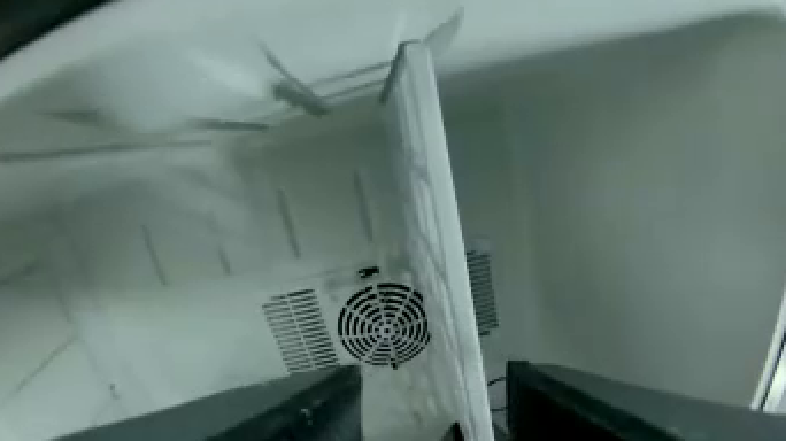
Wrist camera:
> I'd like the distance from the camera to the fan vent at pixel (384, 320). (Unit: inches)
Around 11.1 inches.
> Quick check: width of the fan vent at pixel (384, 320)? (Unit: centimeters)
Around 7.7 centimeters.
